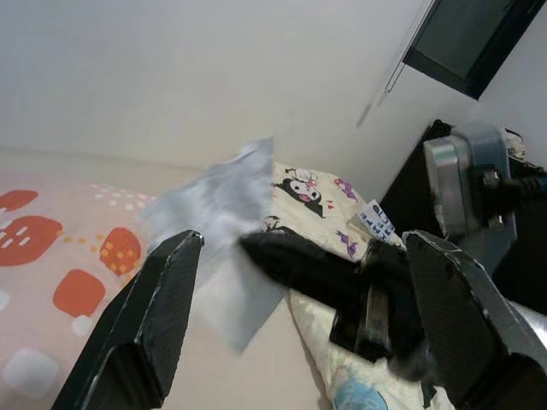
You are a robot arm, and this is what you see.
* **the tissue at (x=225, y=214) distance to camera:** 19 cm
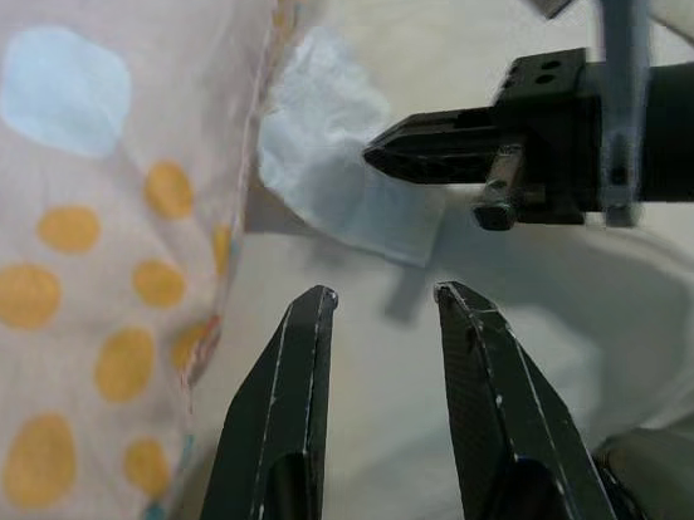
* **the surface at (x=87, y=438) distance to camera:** 11 cm
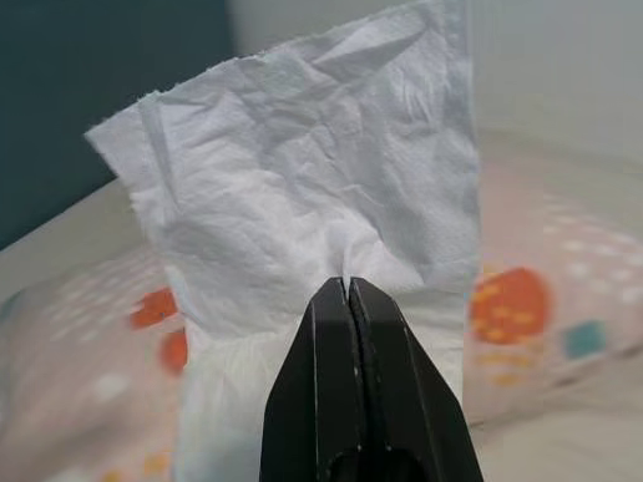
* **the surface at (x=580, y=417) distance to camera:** 46 cm
